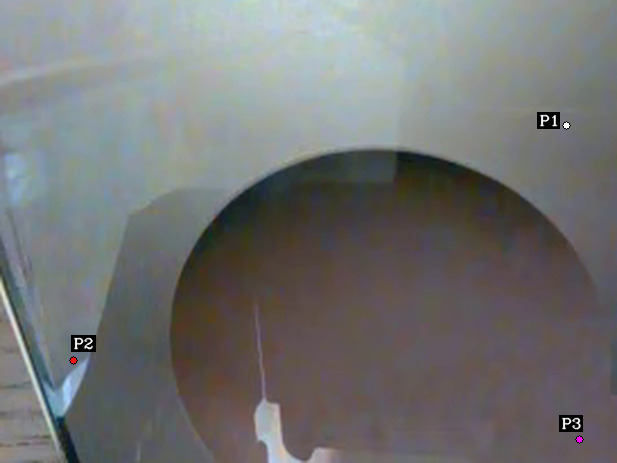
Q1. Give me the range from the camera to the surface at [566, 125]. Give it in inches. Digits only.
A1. 2.6

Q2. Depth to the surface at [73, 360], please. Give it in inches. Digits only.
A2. 3.3

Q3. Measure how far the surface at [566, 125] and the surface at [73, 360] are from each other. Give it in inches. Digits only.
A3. 2.2

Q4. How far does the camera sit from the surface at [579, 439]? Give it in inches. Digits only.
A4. 2.9

